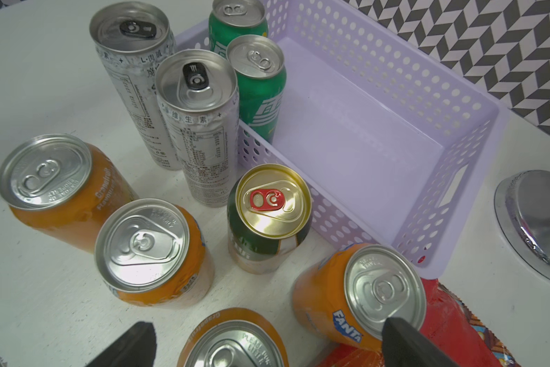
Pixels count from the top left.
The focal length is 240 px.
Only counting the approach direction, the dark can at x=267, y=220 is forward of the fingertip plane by 7.3cm.
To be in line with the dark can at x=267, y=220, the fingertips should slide 0.7cm to the right.
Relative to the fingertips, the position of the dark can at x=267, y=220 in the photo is higher.
